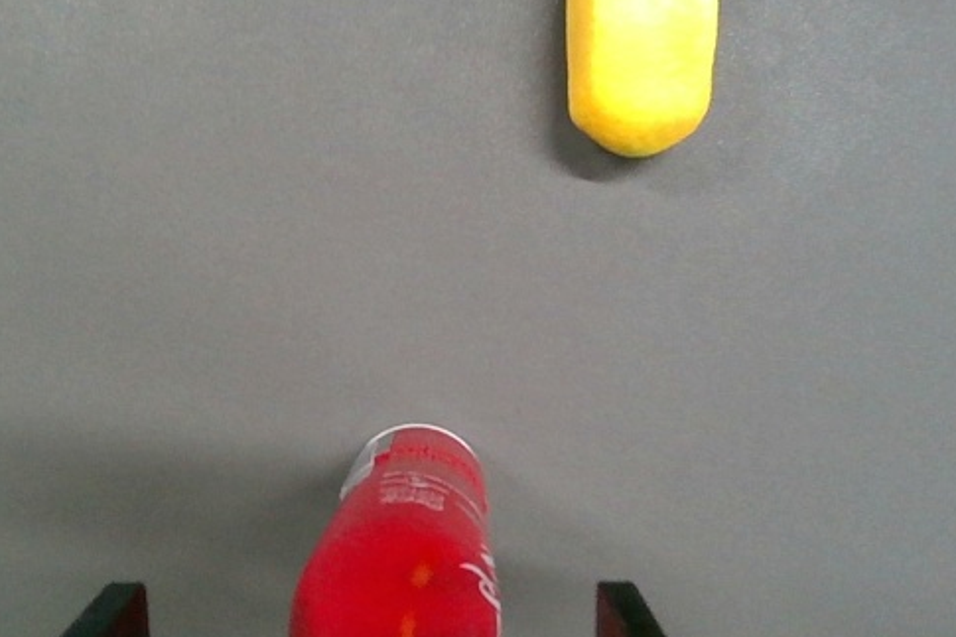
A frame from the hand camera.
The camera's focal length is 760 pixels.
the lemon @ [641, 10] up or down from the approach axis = up
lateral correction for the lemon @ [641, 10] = right
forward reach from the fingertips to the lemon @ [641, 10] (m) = 0.093
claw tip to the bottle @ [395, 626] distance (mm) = 9
